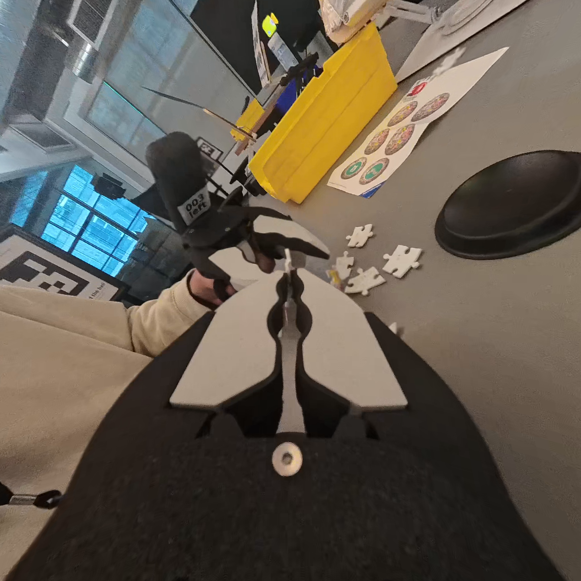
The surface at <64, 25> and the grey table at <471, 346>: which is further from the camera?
surface at <64, 25>
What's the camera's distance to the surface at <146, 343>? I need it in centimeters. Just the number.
40.1
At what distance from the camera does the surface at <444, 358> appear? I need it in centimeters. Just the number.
15.2
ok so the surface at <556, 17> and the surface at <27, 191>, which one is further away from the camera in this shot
surface at <27, 191>
